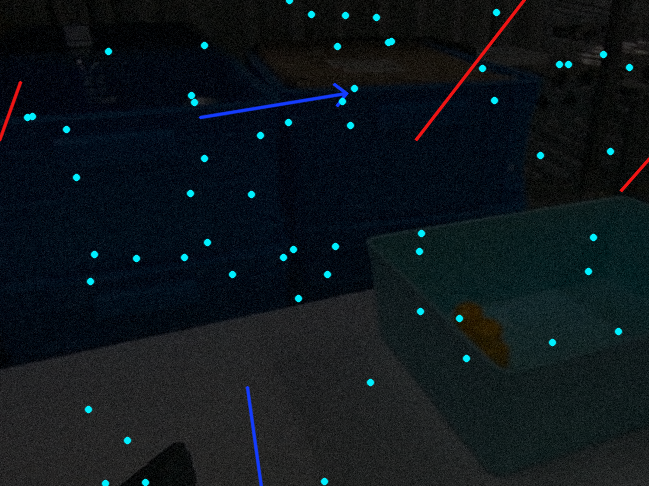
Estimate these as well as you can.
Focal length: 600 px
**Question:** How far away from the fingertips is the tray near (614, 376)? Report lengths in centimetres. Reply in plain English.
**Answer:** From the end effector fingertips to the tray near (614, 376) it is 34.0 centimeters.

